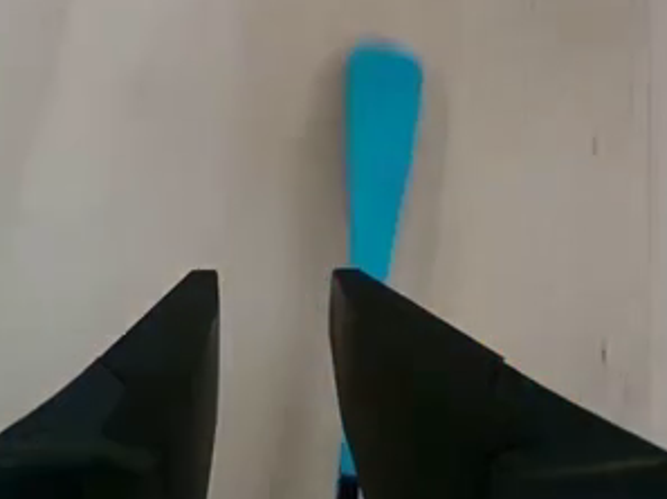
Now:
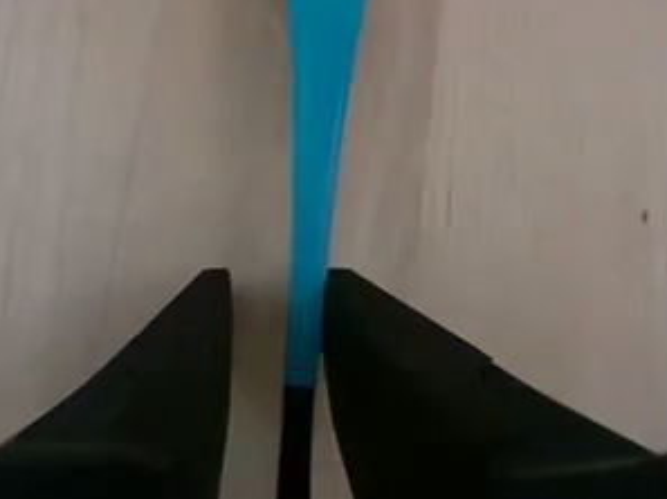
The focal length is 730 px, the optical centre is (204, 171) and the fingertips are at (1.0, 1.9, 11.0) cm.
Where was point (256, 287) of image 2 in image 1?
[313, 411]
